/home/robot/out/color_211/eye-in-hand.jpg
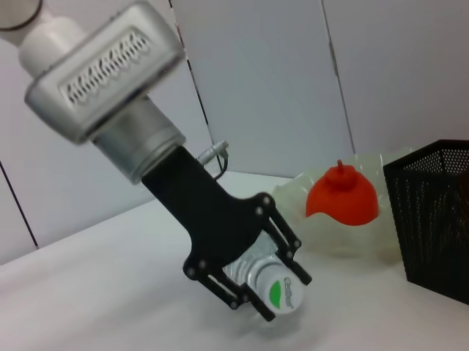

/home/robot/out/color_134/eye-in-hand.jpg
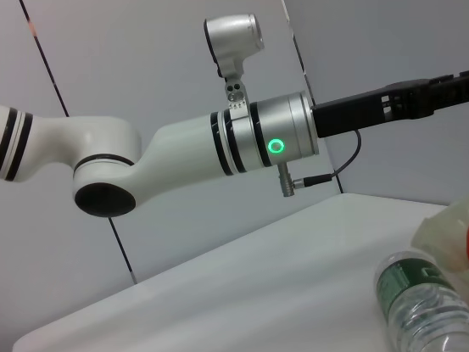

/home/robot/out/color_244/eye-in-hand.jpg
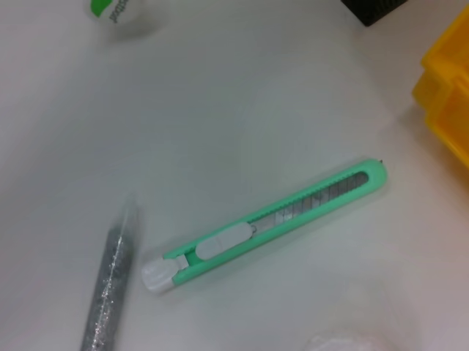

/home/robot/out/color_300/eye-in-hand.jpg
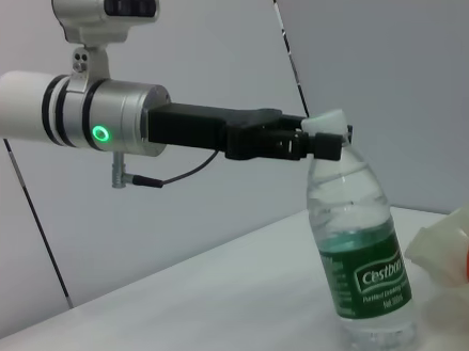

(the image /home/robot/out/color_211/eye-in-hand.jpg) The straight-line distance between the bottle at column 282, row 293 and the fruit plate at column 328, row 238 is 0.135 metres.
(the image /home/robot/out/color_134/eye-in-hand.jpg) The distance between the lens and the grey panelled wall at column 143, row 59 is 0.797 metres.
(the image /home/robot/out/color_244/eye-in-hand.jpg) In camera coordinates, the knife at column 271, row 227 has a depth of 0.216 metres.
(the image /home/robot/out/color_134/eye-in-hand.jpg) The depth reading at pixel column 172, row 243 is 0.835 metres.
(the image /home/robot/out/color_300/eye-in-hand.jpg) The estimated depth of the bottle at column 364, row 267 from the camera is 0.446 metres.
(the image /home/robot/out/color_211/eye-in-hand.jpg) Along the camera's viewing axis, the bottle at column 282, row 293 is 0.343 metres out.
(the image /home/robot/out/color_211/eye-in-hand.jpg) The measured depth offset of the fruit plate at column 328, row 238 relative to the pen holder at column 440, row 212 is 0.122 metres.
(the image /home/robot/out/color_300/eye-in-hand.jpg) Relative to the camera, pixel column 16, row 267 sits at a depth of 0.803 metres.
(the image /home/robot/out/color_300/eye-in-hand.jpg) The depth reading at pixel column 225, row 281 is 0.749 metres.
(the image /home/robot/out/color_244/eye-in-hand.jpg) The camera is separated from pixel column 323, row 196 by 0.218 metres.
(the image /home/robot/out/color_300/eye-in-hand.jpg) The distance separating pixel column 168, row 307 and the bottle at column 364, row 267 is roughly 0.335 metres.
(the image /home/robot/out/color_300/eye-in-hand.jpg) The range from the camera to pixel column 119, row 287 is 0.853 metres.
